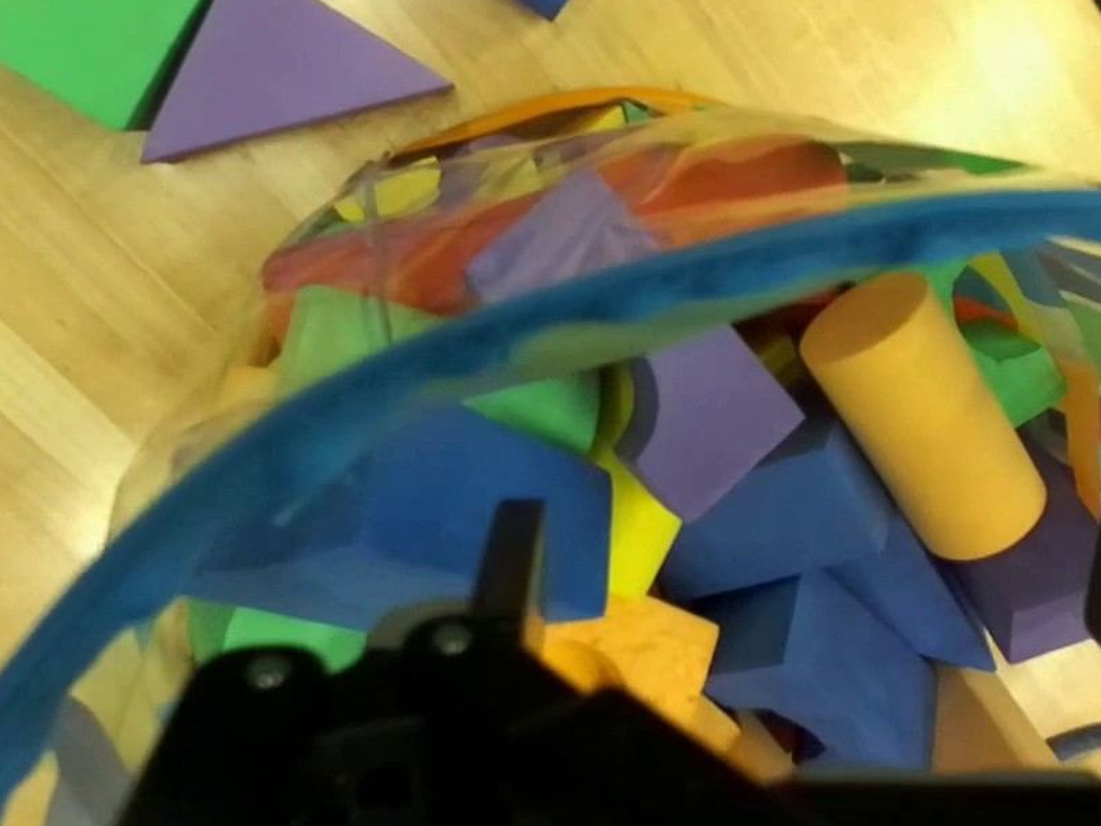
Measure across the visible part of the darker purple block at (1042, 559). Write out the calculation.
True size ≈ 4.8 cm
Opposite edges: (992, 634), (1081, 502)
Size in the image = √((1081 − 992)² + (634 − 502)²) = 159 px
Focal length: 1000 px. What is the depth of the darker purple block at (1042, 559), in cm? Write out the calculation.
Depth = focal length × true size ÷ size in the image = 1000 × 4.8 ÷ 159 = 30.2 cm
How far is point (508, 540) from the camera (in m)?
0.139
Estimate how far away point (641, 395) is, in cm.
22.9
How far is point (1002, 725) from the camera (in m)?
0.304
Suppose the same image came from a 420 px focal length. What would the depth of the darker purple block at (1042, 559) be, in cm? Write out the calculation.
Depth = focal length × true size ÷ size in the image = 420 × 4.8 ÷ 159 = 12.7 cm
